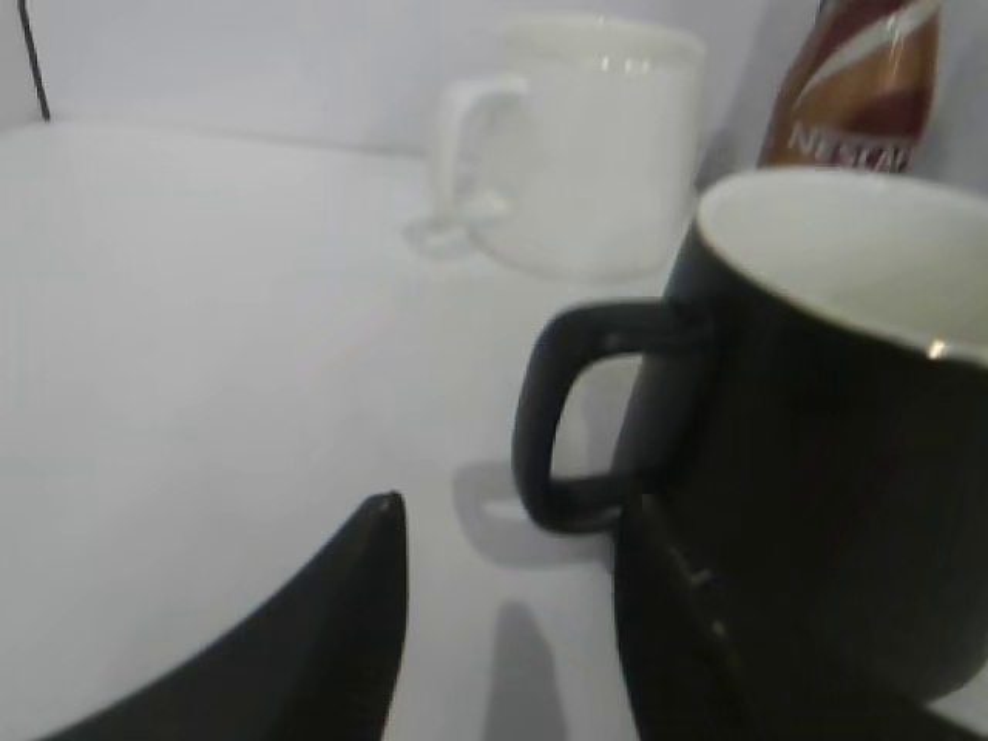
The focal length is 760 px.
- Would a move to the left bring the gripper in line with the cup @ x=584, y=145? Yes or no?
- no
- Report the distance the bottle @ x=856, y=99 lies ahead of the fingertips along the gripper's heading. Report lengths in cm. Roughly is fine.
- approximately 19 cm
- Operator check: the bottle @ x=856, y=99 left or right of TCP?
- right
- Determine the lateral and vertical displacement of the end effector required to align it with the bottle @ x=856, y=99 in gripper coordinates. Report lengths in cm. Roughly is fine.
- 13 cm to the right, 6 cm up
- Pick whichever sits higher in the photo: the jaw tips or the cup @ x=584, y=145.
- the cup @ x=584, y=145
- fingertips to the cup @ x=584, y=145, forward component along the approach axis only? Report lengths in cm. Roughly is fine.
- approximately 18 cm
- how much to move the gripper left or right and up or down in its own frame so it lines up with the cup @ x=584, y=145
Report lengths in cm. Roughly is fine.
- 3 cm to the right, 4 cm up
